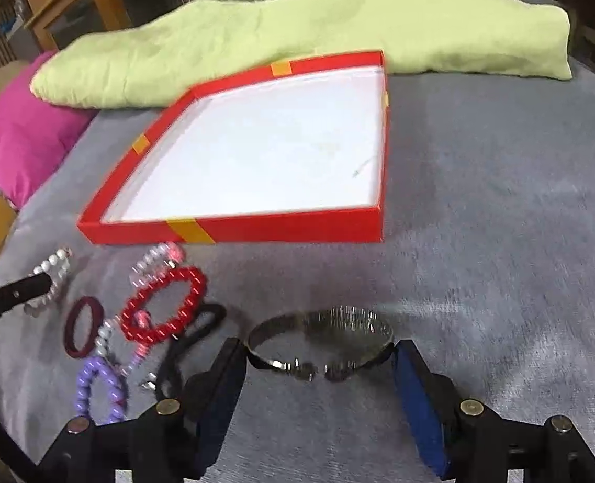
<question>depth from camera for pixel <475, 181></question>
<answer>0.202 metres</answer>
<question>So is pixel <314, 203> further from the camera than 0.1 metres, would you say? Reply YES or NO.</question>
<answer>YES</answer>
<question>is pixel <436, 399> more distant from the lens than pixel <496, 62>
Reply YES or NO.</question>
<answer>NO</answer>
